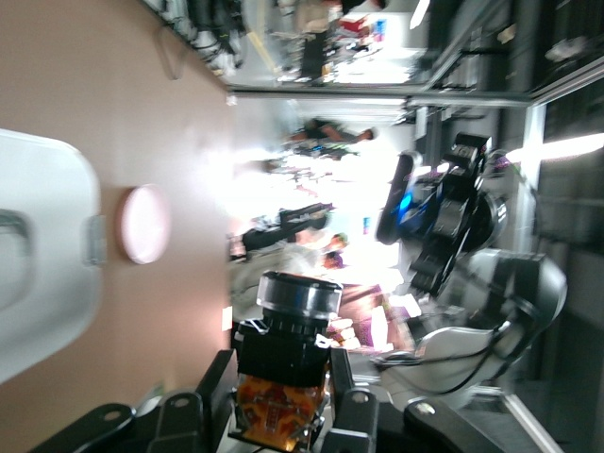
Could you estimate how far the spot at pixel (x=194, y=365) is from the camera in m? Roughly 1.26 m.
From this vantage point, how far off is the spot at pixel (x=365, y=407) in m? Roughly 0.11 m.
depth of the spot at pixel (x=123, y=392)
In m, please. Roughly 0.82 m.
